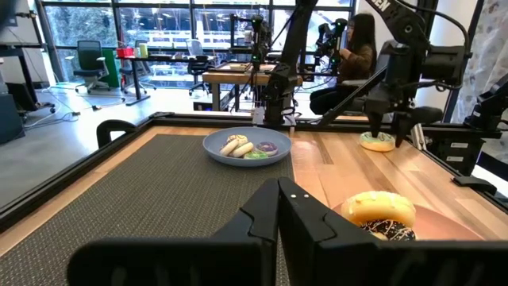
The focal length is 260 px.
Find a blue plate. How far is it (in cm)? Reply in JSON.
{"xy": [258, 134], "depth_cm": 67.6}
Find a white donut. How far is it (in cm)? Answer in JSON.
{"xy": [230, 146], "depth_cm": 55.2}
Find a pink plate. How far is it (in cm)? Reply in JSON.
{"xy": [434, 227], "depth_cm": 34.3}
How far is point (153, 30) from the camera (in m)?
4.210
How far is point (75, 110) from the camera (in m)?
4.070
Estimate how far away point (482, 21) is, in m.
2.605
